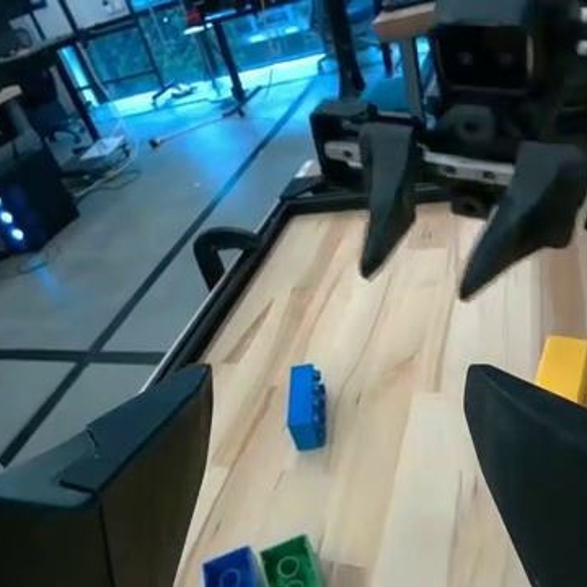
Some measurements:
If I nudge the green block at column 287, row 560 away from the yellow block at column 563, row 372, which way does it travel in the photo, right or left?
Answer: left
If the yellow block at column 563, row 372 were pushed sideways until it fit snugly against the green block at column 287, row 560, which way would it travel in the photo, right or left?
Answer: left
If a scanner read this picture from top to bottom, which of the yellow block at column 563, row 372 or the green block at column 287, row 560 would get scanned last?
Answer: the green block
